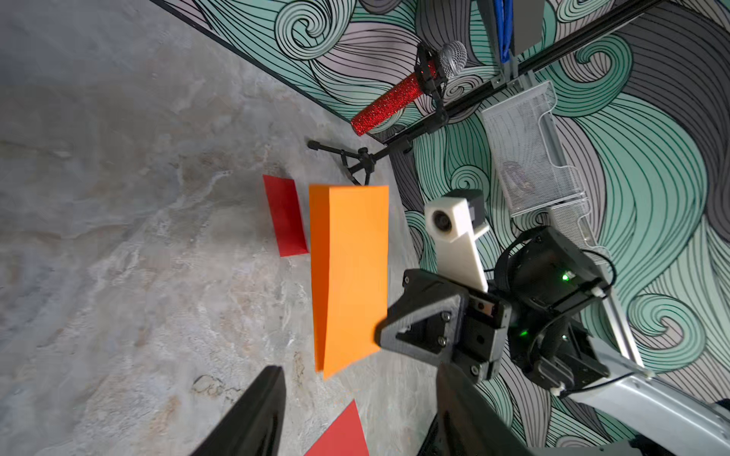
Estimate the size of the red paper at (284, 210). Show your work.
Actual size ≈ 11.9 cm
Opposite edges: (278, 177), (294, 254)
Size in the image = √((294 - 278)² + (254 - 177)²) = 79 px
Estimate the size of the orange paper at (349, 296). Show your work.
Actual size ≈ 11.9 cm
Opposite edges: (349, 186), (349, 364)
Size in the image = 364 - 186 = 178 px
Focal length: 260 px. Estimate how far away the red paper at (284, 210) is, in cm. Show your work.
Distance from the camera = focal length × actual size / size in the image = 260 × 11.9 / 79 = 39.2 cm
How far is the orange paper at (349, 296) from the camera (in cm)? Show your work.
Distance from the camera = focal length × actual size / size in the image = 260 × 11.9 / 178 = 17.4 cm
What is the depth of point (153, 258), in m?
0.246
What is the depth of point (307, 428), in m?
0.325
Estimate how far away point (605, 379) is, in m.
0.264
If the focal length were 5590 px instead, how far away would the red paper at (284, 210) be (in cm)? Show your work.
Distance from the camera = focal length × actual size / size in the image = 5590 × 11.9 / 79 = 842.0 cm
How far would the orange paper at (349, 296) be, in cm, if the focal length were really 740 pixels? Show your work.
Distance from the camera = focal length × actual size / size in the image = 740 × 11.9 / 178 = 49.5 cm
